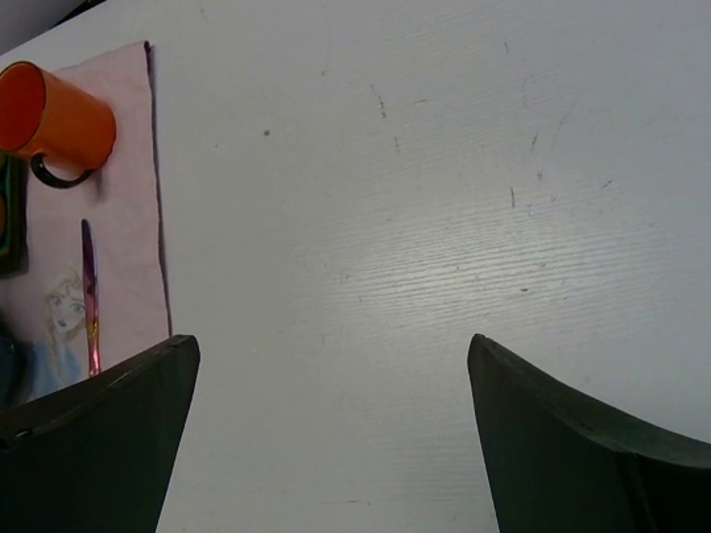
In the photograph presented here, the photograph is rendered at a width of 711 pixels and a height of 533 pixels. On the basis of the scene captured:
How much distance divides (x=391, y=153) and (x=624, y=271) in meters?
0.197

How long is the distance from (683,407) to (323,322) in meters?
0.262

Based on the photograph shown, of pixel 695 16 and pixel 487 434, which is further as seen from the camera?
pixel 695 16

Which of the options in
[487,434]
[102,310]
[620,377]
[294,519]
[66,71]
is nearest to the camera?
[487,434]

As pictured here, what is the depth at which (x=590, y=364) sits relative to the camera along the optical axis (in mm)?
348

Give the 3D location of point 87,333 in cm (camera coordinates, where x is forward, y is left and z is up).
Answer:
(52.6, 27.6, -6.9)

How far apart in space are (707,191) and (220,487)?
43.9cm

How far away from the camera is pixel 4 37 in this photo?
2.139ft

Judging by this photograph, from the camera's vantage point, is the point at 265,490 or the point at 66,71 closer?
the point at 265,490

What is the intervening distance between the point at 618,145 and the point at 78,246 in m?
0.514

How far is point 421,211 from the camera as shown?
0.410 m

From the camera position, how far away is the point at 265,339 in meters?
0.448

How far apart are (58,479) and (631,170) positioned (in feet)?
1.241

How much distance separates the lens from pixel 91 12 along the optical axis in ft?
1.941

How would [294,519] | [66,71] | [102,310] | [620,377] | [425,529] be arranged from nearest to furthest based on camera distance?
1. [620,377]
2. [425,529]
3. [294,519]
4. [102,310]
5. [66,71]

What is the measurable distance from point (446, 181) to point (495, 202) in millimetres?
42

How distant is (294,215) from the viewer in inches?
17.89

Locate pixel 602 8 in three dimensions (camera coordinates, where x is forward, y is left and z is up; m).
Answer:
(0.380, -0.179, 0.186)

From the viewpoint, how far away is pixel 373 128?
0.437 m

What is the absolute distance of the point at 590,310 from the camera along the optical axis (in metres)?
0.353

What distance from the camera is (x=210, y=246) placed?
19.10 inches

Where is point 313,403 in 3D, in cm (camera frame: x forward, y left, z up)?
(42.2, 3.5, -11.3)

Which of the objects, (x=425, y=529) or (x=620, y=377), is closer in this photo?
(x=620, y=377)
